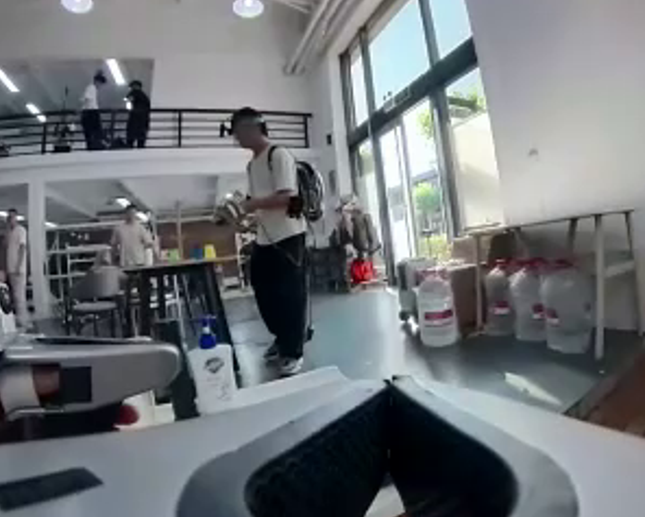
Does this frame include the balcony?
Yes.
